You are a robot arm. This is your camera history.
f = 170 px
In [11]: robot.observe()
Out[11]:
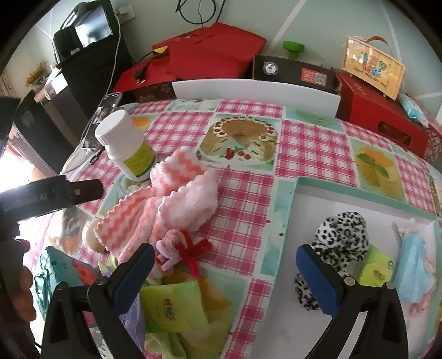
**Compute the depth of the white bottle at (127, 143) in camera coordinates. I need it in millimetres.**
179

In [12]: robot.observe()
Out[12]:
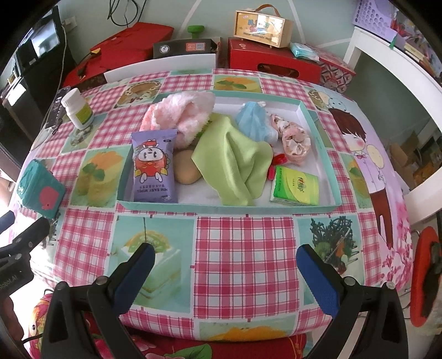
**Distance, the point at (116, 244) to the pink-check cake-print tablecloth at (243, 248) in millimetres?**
166

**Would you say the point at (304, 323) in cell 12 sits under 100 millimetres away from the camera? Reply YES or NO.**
NO

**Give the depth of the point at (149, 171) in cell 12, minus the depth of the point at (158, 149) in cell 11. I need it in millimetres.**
-73

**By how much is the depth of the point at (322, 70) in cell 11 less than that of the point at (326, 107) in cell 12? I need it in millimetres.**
95

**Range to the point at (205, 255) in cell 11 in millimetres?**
168

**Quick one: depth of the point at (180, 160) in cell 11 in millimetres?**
163

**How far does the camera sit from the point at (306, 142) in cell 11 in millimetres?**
233

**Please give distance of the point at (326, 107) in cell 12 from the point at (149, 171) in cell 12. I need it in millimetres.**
430

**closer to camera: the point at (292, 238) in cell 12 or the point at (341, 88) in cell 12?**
point at (292, 238) in cell 12

